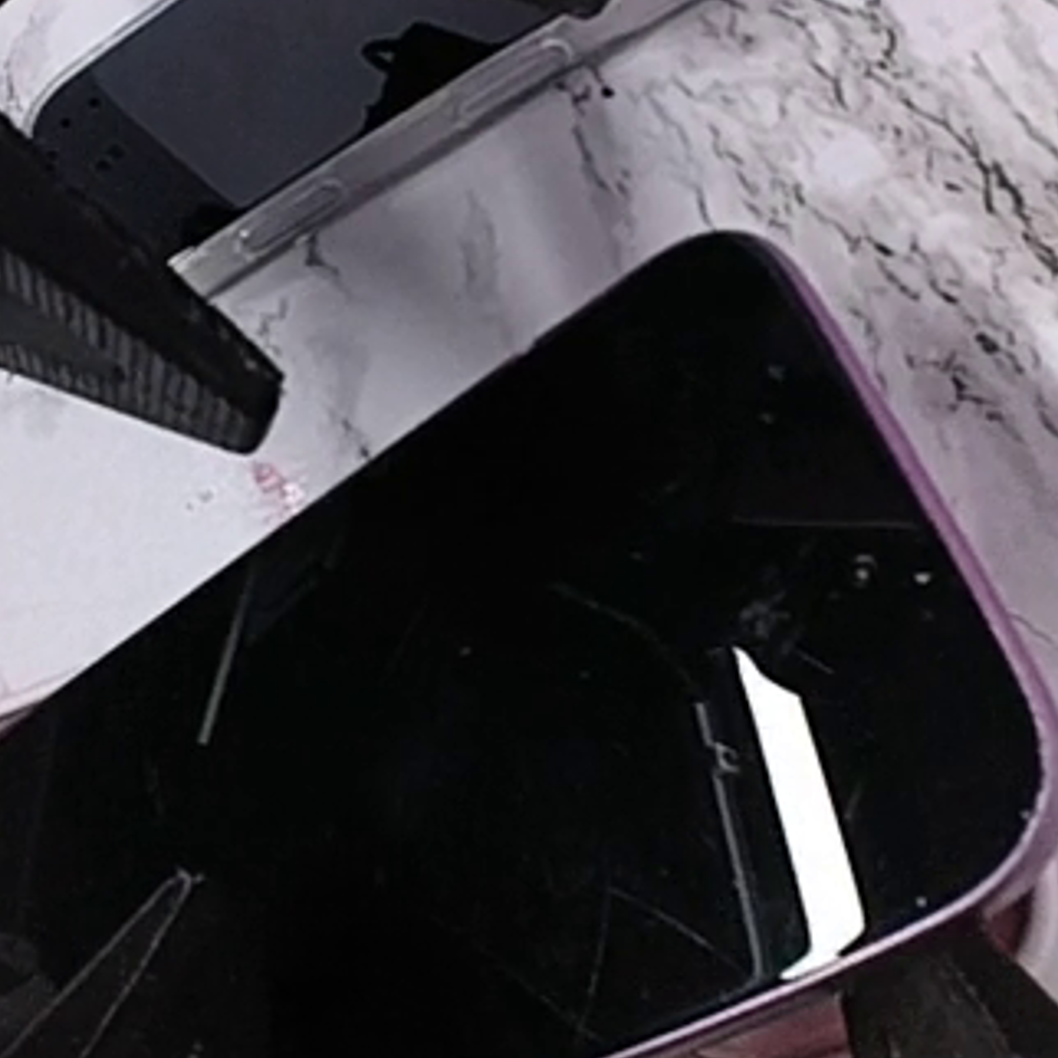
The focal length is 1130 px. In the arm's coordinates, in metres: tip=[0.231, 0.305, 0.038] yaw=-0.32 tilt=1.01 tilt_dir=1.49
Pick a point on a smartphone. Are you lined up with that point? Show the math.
Smartphone: pixel (612, 717)
Going straight down, the gripper lands at: (544, 937)
Offset right in the picture ≈ 0.009 m
Offset up in the picture ≈ 0.019 m
Picture right, in the arm's axes = (cos(yaw), sin(yaw)) = (cos(-0.32), sin(-0.32)) = (0.949, -0.315)
Picture up, in the arm's axes = (-sin(yaw), cos(yaw)) = (0.315, 0.949)
Move = offset right * picture right + offset up * picture up = 0.009 * (0.949, -0.315) + 0.019 * (0.315, 0.949) = (0.015, 0.015) m
Goal = tip + move = (0.231, 0.305) + (0.015, 0.015) = (0.246, 0.320) m
Distance to move = sqrt(0.015^2 + 0.015^2) = 0.021 m
Lined up (within 0.02 m)? 0.021 >= 0.02, so no
